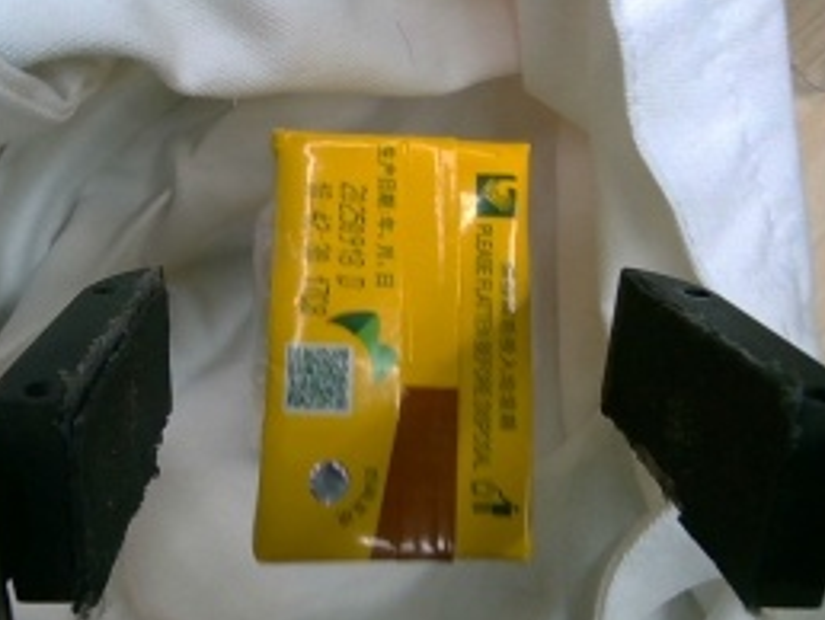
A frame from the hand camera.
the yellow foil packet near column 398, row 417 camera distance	9.9cm
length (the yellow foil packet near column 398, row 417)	6.1cm
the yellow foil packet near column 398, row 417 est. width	3.8cm
